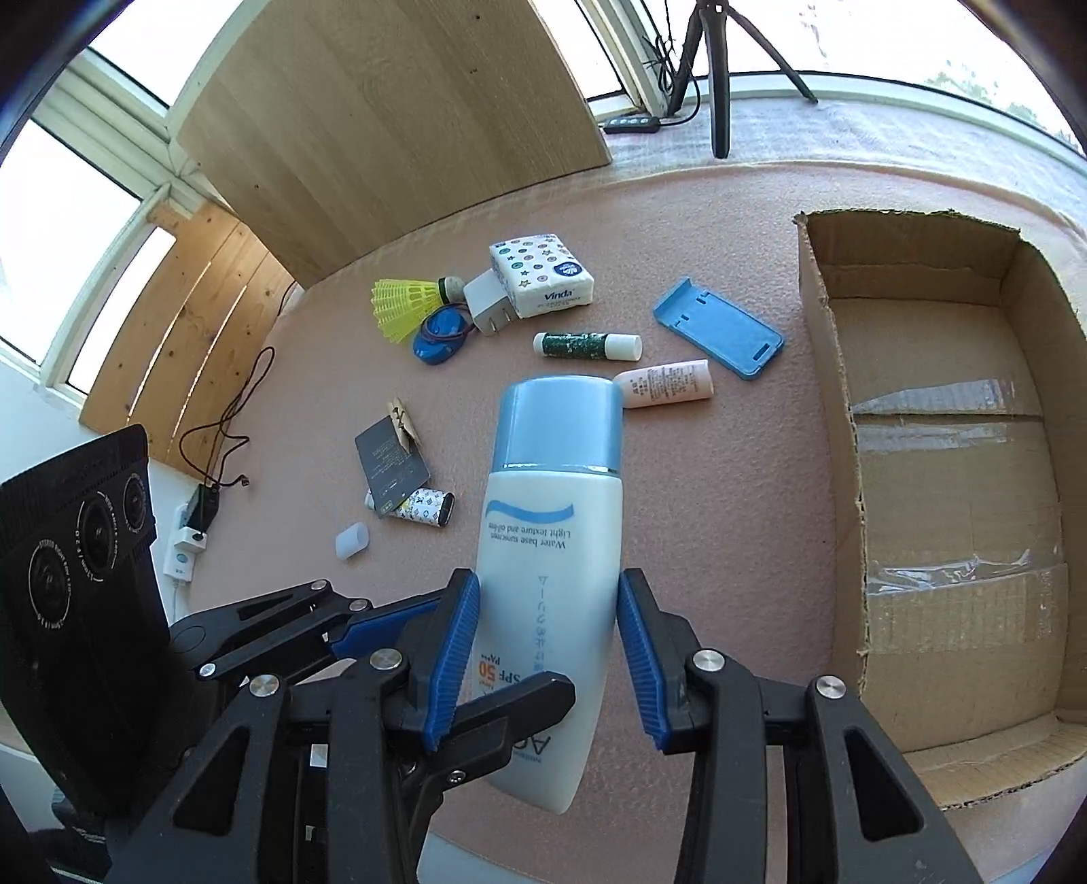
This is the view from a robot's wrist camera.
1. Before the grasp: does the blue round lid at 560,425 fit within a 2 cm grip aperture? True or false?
false
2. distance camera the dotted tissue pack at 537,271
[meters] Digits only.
0.258
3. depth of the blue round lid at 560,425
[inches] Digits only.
4.6
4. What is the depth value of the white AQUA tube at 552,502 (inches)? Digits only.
4.5
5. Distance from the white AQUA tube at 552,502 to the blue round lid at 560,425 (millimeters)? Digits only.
22
